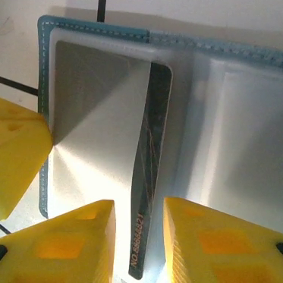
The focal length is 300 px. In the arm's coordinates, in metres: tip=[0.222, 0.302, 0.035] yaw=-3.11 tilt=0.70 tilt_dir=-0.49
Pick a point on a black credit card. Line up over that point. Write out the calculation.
Black credit card: pixel (151, 139)
Going straight down, the gripper lands at: (161, 198)
Error right in the picture ≈ -0.003 m
Error up in the picture ≈ 0.021 m
Picture right, in the arm's axes = (cos(yaw), sin(yaw)) = (cos(-3.11), sin(-3.11)) = (-1.000, -0.032)
Picture up, in the arm's axes = (-sin(yaw), cos(yaw)) = (0.032, -1.000)
Move = error right × picture right + error up × picture up = -0.003 × (-1.000, -0.032) + 0.021 × (0.032, -1.000) = (0.004, -0.021) m
Target = tip + move = (0.222, 0.302) + (0.004, -0.021) = (0.226, 0.281) m
Length of the move = √(0.004² + (-0.021)²) = 0.021 m
Already lined up (within 0.02 m)? 0.021 ≥ 0.02, so no
